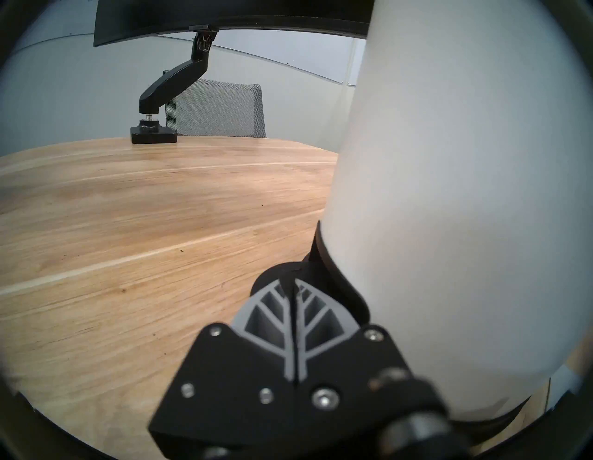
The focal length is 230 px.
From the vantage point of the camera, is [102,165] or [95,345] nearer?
[95,345]

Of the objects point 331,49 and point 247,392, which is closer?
point 247,392

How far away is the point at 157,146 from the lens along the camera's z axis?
0.45 m

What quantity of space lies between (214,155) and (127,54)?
1455mm

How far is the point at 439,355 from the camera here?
0.207 feet

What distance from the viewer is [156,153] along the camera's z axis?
0.40 metres

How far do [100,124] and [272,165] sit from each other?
5.046 feet

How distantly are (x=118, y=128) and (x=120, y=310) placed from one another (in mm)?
1746

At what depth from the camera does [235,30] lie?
1463mm

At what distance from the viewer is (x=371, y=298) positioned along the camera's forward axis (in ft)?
0.26

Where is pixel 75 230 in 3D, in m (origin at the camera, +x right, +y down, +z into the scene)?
(-0.183, 0.005, 0.160)

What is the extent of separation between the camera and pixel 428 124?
0.182ft

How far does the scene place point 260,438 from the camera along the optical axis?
1.59 inches

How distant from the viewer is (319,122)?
2320 mm

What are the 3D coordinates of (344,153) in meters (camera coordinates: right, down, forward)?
(0.023, -0.032, 0.098)

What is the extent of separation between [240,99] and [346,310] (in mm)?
1139

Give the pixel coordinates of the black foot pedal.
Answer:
(282, 276)

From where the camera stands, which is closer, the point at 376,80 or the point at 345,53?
the point at 376,80
